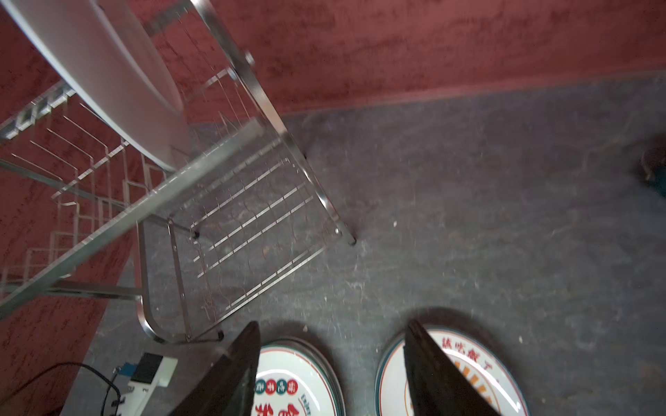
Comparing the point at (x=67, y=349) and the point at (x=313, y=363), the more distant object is the point at (x=67, y=349).
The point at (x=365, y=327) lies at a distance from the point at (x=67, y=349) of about 68.2 centimetres.
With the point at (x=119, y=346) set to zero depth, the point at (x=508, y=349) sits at -18.1 centimetres.
